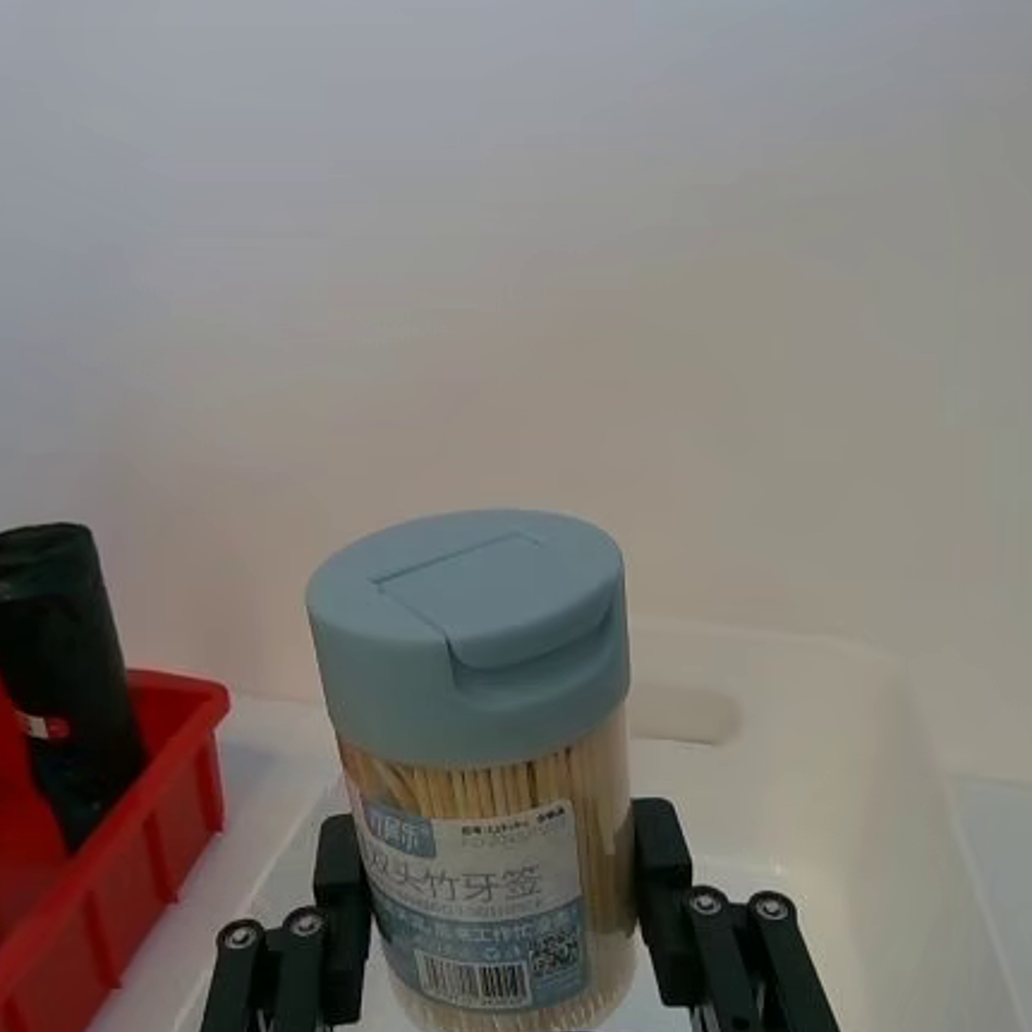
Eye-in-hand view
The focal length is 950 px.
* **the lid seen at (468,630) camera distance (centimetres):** 11.9
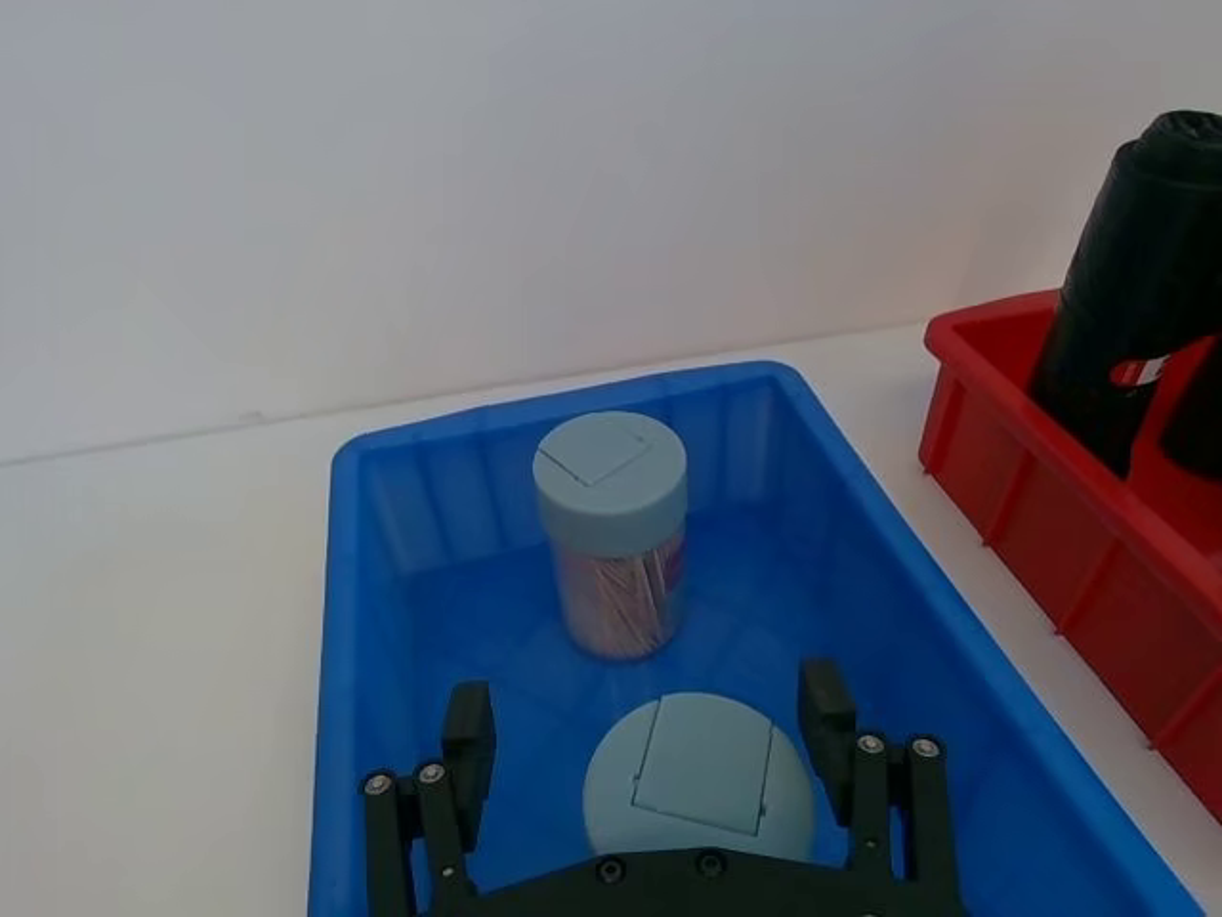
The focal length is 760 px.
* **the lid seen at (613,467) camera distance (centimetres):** 22.8
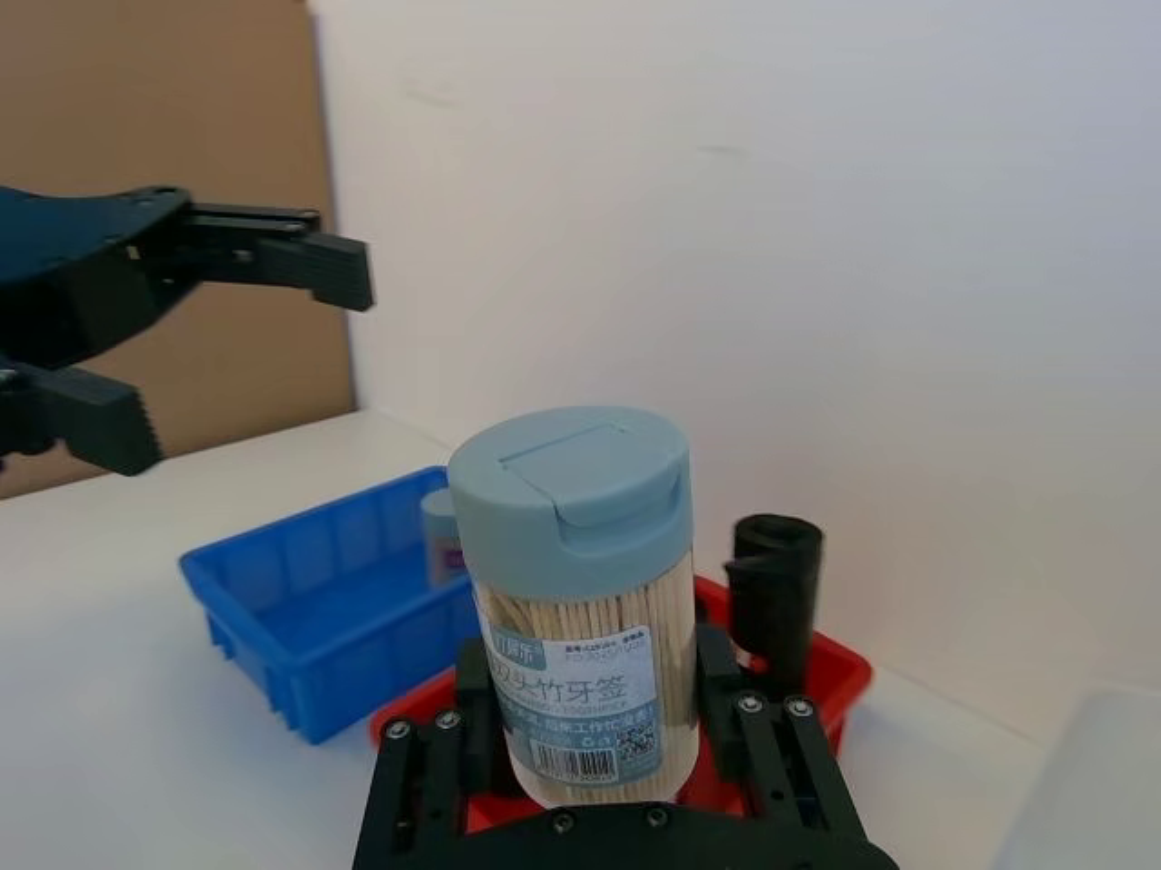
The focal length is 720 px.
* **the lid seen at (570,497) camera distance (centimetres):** 11.9
